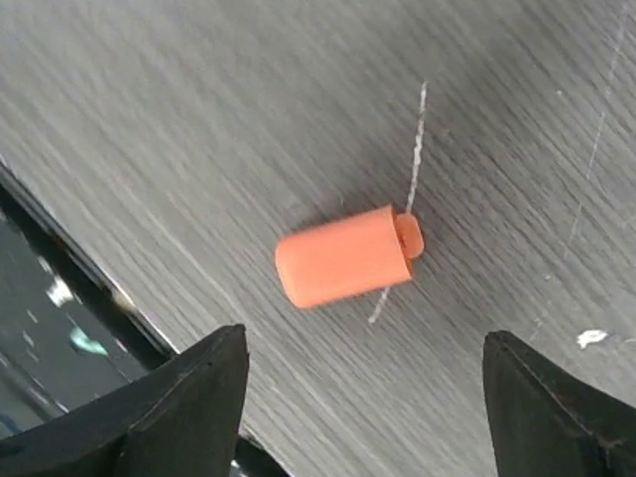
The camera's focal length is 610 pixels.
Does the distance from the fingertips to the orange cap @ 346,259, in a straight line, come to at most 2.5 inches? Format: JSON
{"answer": true}
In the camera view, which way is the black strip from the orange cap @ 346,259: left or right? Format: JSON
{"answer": "left"}
